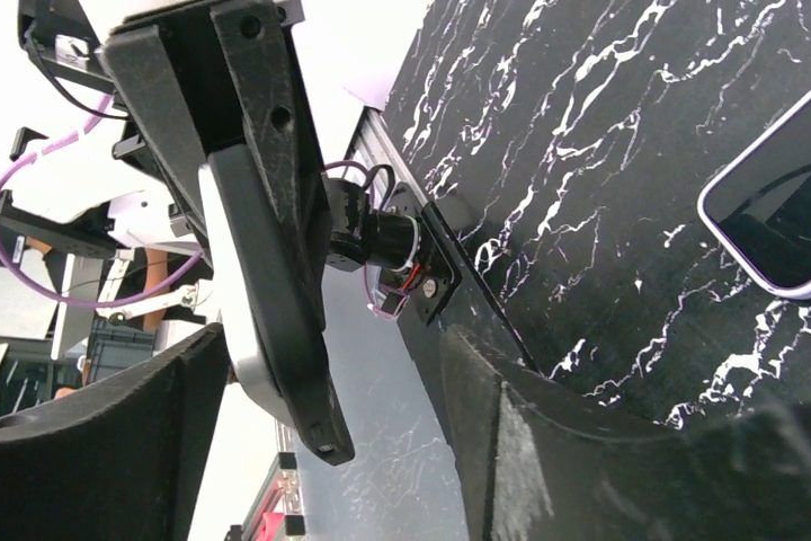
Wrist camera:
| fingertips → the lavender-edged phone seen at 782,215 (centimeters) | 23 |
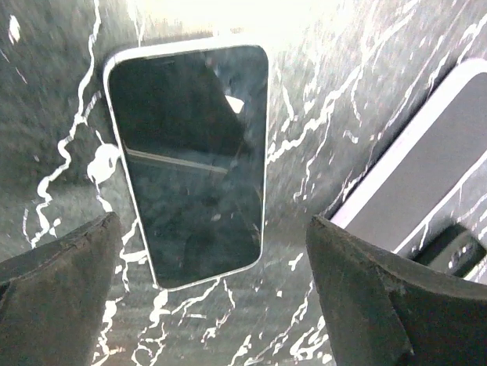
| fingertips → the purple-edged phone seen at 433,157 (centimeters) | 16 |
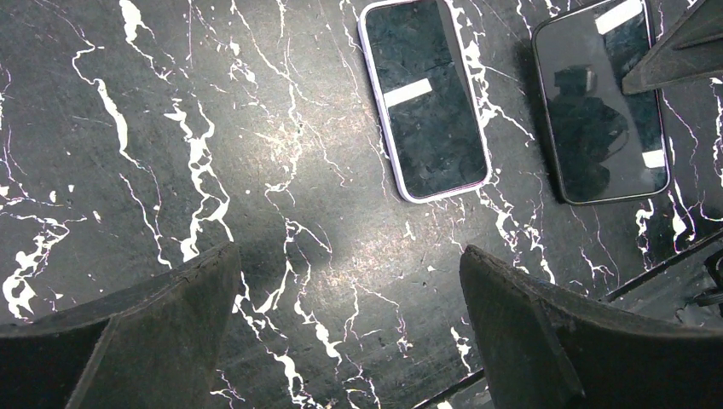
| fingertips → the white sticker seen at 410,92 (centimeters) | 17 |
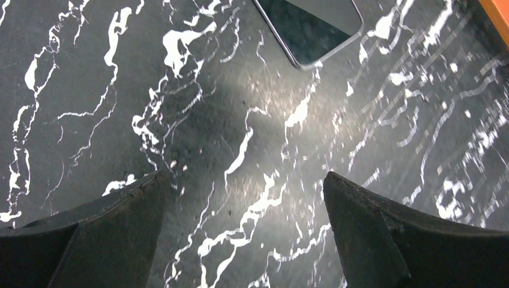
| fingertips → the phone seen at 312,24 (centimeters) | 16 |
